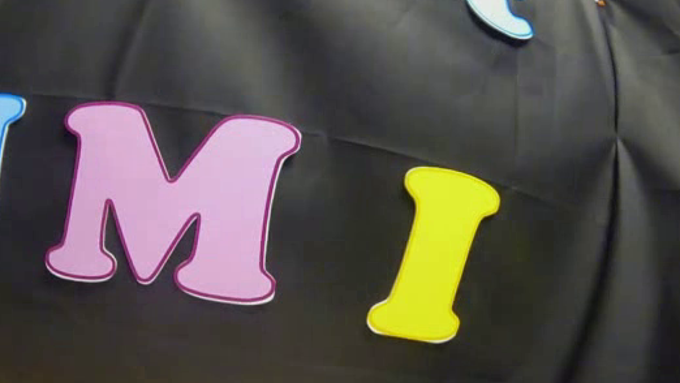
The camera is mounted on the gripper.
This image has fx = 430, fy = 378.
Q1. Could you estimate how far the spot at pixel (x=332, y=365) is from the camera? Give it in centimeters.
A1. 60.4 cm

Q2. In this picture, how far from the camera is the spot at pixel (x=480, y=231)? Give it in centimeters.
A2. 67.2 cm

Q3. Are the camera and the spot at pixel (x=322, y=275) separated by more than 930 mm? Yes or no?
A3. no

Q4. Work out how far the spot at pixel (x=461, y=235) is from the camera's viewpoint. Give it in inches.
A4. 25.8 in

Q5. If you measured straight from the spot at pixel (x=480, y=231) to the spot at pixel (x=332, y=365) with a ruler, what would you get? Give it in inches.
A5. 13.7 in

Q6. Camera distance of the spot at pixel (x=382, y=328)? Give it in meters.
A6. 0.617 m

